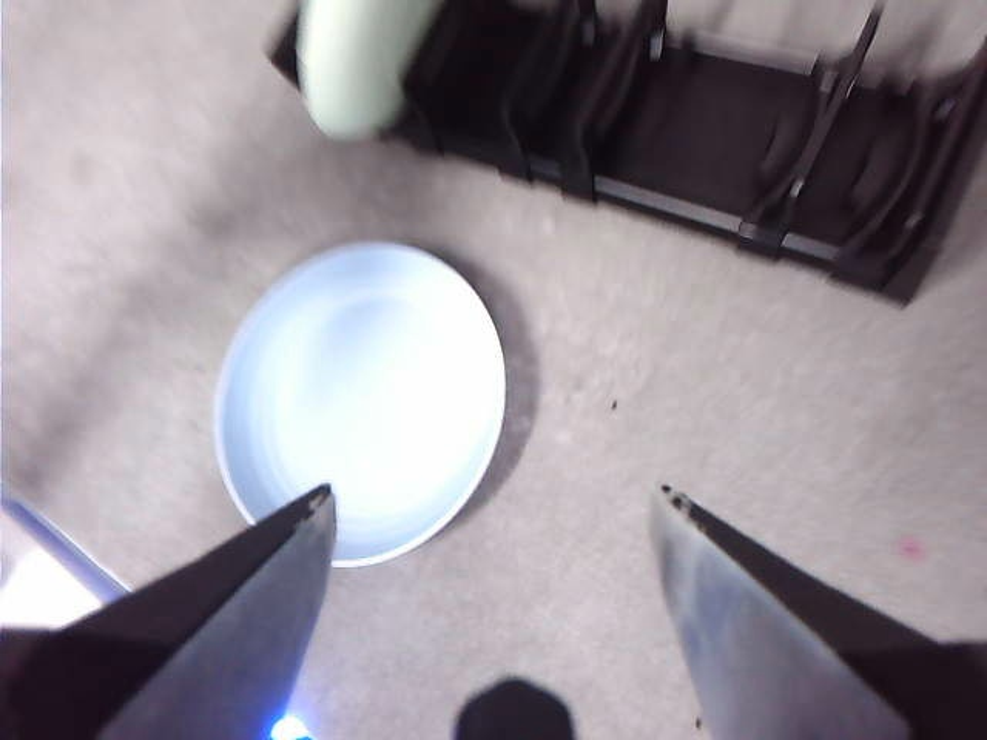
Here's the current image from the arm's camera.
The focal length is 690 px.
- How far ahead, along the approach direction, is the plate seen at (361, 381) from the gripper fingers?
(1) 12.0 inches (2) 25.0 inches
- 1
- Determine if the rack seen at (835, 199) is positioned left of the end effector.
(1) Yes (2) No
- 2
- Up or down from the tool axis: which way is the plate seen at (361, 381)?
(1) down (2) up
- 1
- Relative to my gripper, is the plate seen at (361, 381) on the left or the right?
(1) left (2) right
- 1
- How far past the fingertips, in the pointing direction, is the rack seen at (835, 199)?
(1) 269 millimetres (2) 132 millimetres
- 1
